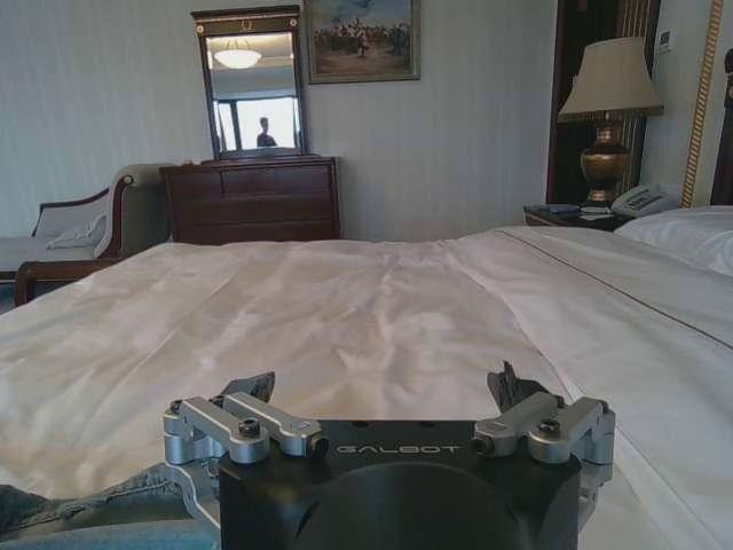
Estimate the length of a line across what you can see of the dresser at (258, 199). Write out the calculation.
Physical span ≈ 113.5 cm
Edge pixels: (169, 204), (337, 196)
Apparent span = sqrt((337 - 169)^2 + (204 - 196)^2) = 168 px
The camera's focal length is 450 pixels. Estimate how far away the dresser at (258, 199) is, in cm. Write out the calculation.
Depth = focal length * physical span / apparent span = 450 * 113.5 / 168 = 304.0 cm
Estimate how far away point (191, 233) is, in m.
3.057
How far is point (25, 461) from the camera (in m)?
0.501
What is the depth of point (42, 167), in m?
3.422
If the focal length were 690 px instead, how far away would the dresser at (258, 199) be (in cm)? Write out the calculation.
Depth = focal length * physical span / apparent span = 690 * 113.5 / 168 = 466.2 cm
